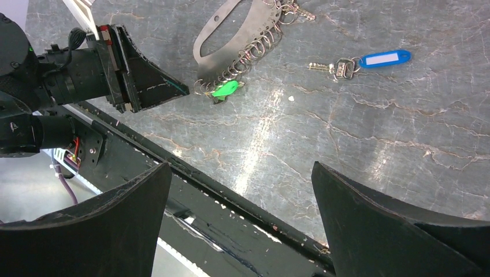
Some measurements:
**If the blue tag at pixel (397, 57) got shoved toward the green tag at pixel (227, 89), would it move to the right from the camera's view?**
no

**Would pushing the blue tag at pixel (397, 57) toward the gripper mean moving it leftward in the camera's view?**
yes

